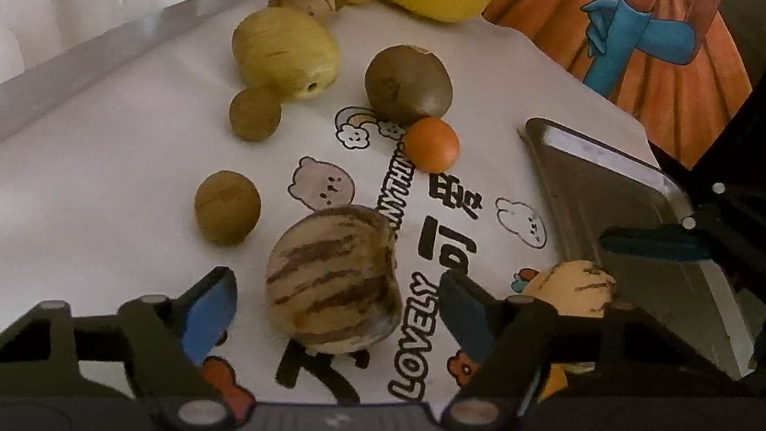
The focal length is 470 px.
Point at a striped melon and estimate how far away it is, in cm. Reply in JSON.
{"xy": [332, 292], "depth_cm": 13.5}
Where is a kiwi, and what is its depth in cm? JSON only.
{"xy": [408, 86], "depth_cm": 27.2}
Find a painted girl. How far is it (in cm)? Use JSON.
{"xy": [613, 4], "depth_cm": 71.8}
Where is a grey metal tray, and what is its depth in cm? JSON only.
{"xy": [596, 187], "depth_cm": 34.8}
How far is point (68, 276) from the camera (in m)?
0.140
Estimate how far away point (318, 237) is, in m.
0.145
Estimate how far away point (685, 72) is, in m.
0.726
